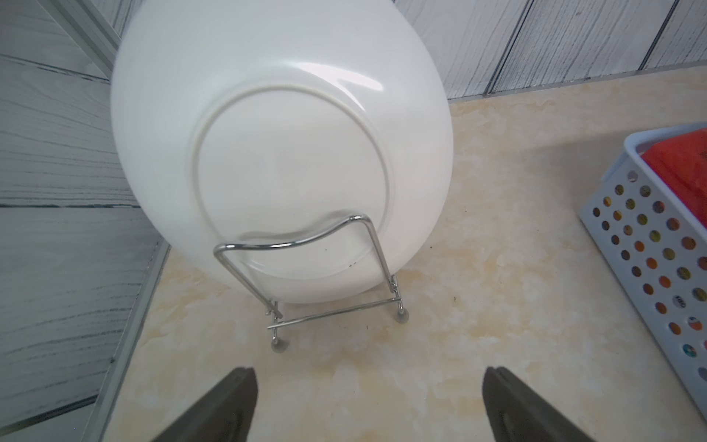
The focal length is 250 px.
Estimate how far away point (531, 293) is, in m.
0.228
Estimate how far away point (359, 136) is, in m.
0.126
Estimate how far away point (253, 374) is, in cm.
9.3
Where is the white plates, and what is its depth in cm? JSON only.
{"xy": [282, 153], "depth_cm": 12.6}
